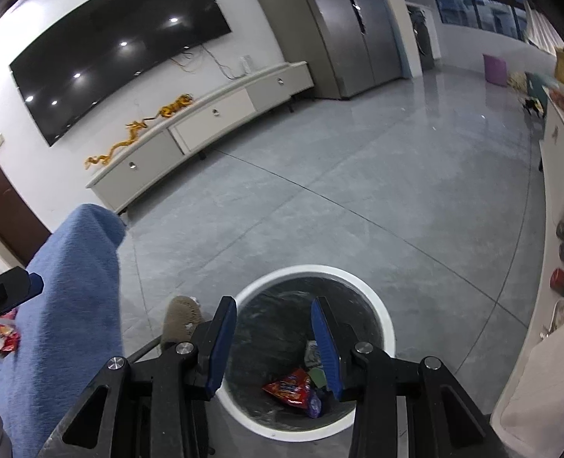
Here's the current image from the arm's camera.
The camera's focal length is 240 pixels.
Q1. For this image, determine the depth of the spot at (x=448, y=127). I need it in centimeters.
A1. 100.8 centimeters

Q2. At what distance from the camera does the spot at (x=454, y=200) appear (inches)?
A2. 26.5 inches

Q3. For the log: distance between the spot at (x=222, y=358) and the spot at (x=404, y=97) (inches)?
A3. 78.8 inches

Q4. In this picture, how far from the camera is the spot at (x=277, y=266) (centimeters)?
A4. 73.3 centimeters

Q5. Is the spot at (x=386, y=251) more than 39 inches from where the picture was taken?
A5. No

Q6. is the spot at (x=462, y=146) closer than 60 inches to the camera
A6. Yes

